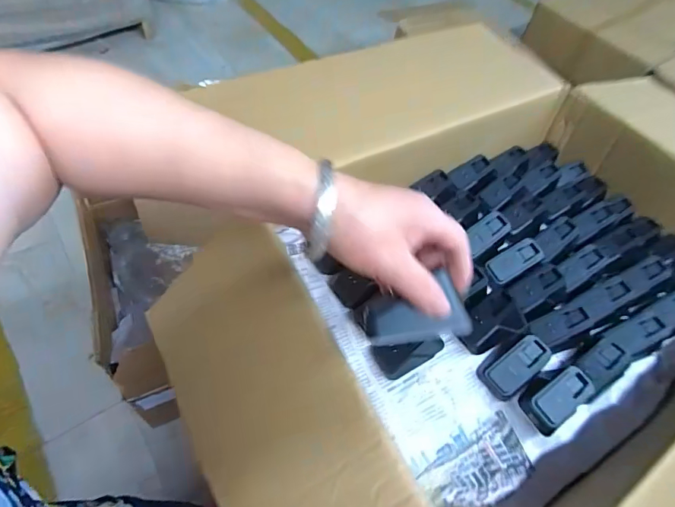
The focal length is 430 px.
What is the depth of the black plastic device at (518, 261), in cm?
50.6
